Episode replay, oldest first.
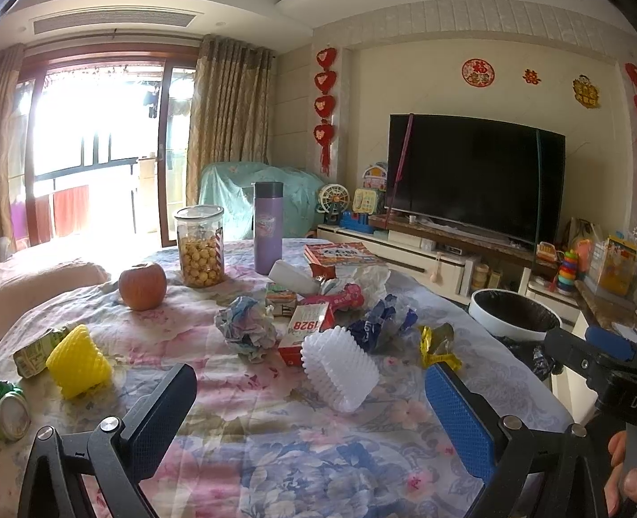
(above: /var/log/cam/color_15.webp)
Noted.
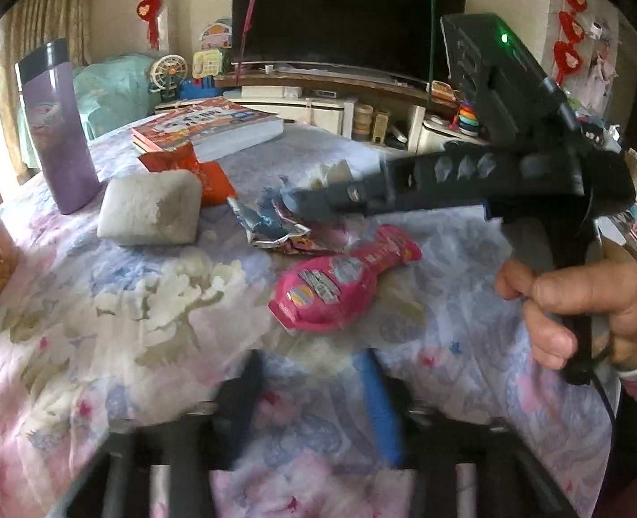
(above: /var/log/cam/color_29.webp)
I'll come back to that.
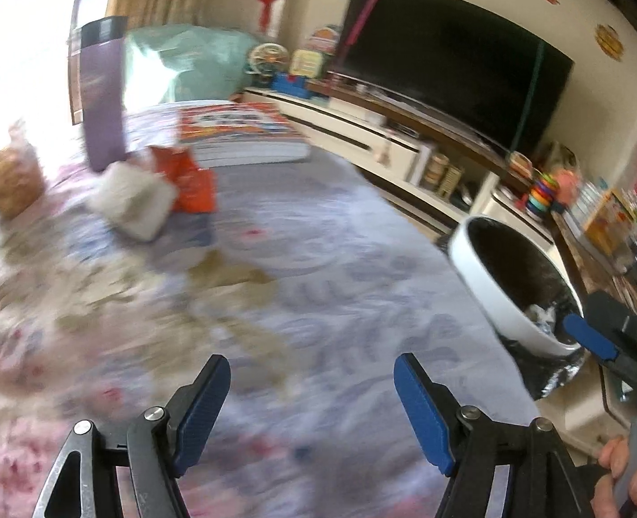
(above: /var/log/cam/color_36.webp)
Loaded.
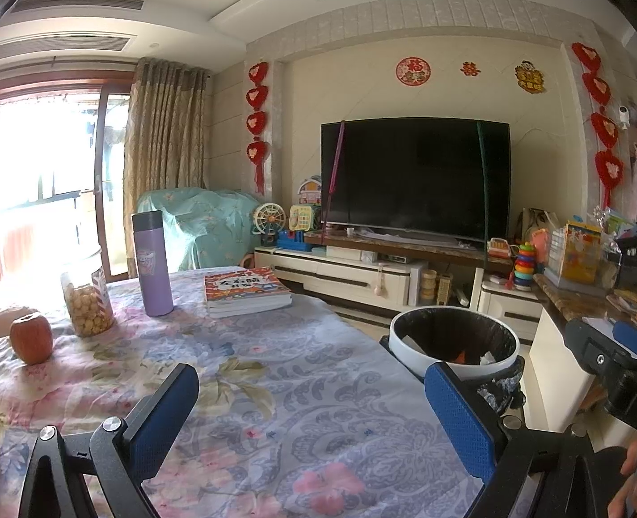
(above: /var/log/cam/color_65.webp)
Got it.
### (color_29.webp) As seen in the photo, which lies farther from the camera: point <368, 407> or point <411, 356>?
point <411, 356>

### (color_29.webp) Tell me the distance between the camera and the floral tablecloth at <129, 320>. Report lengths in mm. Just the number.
132

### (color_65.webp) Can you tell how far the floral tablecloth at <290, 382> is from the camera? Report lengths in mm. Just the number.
279

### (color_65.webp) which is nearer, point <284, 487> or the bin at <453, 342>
point <284, 487>

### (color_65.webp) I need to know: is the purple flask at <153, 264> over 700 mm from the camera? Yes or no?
no

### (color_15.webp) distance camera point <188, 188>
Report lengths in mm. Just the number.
2266

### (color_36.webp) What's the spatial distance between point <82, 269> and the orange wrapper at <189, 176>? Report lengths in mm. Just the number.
125

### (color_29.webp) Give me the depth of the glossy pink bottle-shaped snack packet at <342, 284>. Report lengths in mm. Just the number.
131

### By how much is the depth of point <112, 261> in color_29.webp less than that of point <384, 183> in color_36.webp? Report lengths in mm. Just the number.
1214

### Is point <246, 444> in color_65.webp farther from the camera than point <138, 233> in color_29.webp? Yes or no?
yes

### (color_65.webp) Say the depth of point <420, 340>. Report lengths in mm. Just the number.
429

